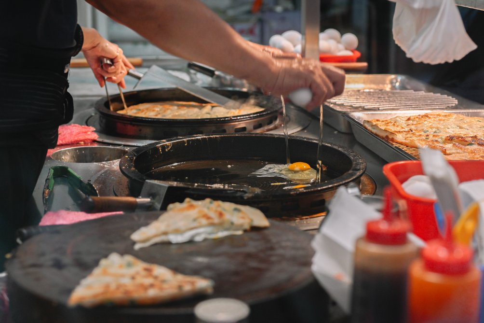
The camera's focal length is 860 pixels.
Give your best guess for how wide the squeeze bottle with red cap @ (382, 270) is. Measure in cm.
The squeeze bottle with red cap @ (382, 270): about 5.3cm.
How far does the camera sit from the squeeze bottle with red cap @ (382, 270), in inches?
That's 33.9in.
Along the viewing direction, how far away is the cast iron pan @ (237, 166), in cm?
Estimated at 166.6cm.
